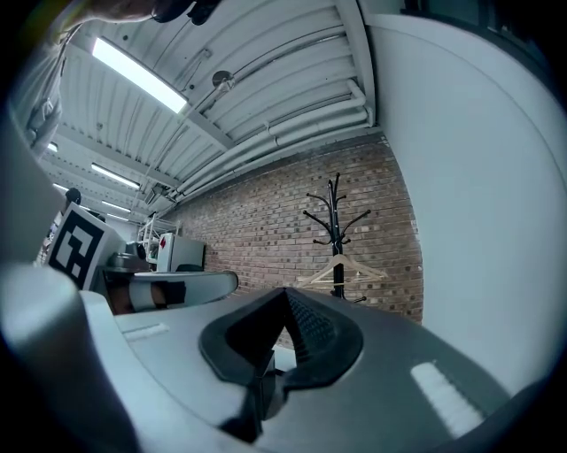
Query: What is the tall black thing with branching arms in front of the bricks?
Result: A coat rack
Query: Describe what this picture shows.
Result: A fisheye view past a dark gripper shows an indoor space with a brick wall, a black coat stand with a wooden hanger, and a white ceiling with pipes and strip lights.
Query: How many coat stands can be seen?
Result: There is one coat stand.
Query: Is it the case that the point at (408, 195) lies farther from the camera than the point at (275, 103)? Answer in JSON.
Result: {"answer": false}
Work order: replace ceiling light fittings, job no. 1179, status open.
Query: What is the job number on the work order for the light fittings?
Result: Job no. 1179
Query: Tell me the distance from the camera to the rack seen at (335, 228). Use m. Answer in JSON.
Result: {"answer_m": 0.71}
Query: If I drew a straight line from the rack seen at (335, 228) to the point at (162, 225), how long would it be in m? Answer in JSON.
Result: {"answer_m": 3.60}
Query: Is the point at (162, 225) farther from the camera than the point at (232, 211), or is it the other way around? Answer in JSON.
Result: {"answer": "point at (162, 225)"}
